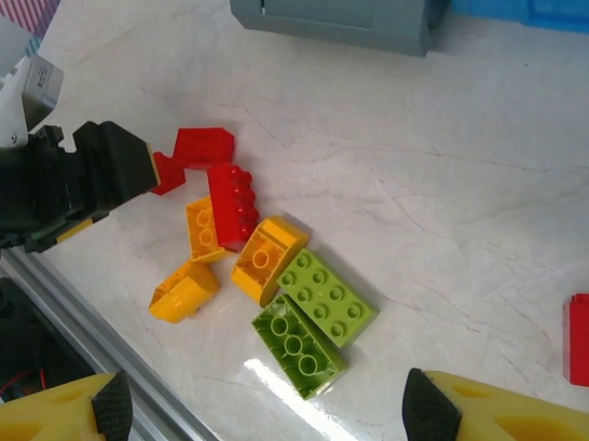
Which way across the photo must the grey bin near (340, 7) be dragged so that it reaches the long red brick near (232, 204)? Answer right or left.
Left
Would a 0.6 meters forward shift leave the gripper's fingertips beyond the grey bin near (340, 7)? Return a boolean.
True
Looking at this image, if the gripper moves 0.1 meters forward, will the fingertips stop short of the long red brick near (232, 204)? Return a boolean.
True
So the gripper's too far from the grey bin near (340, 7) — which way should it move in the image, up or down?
Up
